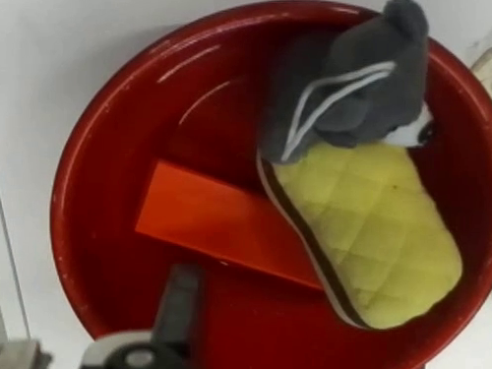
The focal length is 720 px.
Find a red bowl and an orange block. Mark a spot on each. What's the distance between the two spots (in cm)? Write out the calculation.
Red bowl: pixel (173, 111), depth ≈ 27.3 cm
Orange block: pixel (209, 216), depth ≈ 27.7 cm
Gap in the image plane ≈ 4.2 cm
Depth gap = 27.7 - 27.3 = 0.4 cm
Distance = sqrt(gap in the image plane^2 + depth gap^2) = sqrt(4.2^2 + 0.4^2) = 4.2 cm
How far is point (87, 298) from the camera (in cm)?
24.8
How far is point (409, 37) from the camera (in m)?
0.199
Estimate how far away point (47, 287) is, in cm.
31.5
